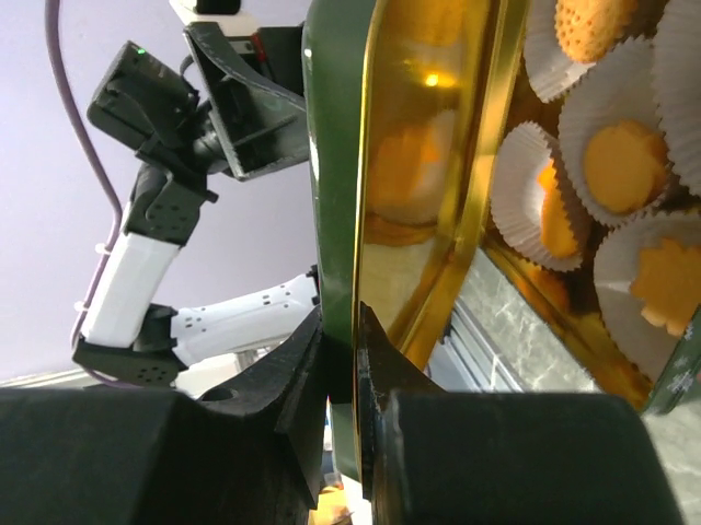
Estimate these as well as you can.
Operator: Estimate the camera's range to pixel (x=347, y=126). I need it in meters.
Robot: 0.089 m.
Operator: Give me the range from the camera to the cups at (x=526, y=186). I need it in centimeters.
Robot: 28.8 cm.
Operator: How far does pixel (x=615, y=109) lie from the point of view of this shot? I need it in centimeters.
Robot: 19.9 cm.
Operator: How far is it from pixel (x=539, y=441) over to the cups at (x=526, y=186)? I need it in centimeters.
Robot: 28.3 cm.
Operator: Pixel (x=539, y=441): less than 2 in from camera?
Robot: Yes.
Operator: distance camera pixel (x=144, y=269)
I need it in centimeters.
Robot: 45.1 cm.
